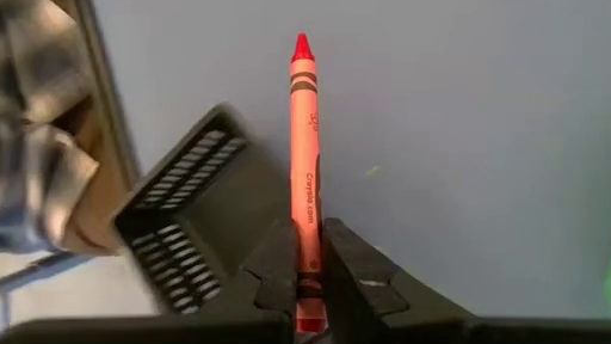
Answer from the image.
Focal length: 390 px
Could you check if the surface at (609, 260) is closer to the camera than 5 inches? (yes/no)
No.
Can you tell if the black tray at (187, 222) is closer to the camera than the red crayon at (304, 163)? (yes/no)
No.
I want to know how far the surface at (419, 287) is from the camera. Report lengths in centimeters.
6.8 centimeters.
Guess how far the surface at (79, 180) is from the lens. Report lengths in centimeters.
31.5 centimeters.
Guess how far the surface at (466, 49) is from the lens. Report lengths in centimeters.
22.3 centimeters.
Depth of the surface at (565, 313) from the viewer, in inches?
8.7 inches.
